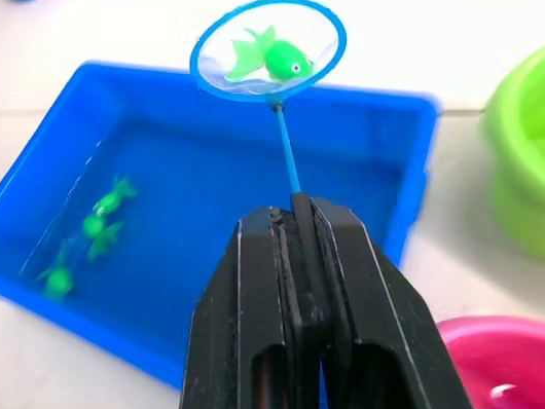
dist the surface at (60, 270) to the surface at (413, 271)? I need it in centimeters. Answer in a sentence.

A straight line from the surface at (60, 270) to the surface at (413, 271) would be 25.9 centimeters long.

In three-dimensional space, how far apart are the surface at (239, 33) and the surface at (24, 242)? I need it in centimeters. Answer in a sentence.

As the crow flies, the surface at (239, 33) to the surface at (24, 242) is 25.5 centimeters.

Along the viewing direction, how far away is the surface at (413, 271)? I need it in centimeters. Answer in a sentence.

Relative to the camera, the surface at (413, 271) sits at a depth of 25.0 centimeters.

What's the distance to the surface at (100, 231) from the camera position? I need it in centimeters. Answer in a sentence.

Along the camera's viewing axis, the surface at (100, 231) is 32.0 centimeters out.

